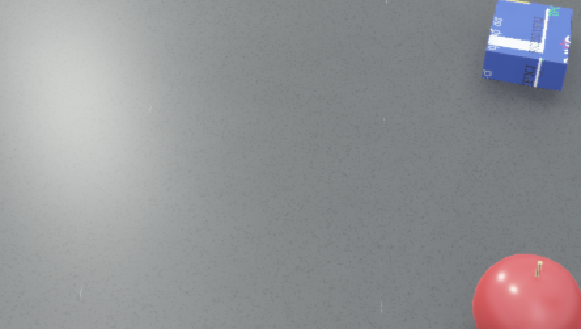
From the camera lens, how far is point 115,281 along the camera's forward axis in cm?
51.9

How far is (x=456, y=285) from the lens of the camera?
0.509 meters

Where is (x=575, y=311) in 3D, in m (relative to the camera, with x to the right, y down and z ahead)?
(0.153, 0.079, 0.434)

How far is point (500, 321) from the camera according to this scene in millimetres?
436

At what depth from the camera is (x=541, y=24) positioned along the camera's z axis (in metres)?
0.686

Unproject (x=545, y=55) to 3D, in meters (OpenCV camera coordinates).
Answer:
(0.207, -0.088, 0.649)

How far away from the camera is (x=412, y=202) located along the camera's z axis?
1.856ft

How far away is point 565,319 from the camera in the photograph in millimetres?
430

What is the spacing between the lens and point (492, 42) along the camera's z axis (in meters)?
0.665

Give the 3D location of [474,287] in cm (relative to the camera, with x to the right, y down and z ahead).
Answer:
(11.5, 7.7, 50.7)

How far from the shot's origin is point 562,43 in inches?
26.08

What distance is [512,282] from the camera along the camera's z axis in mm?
439
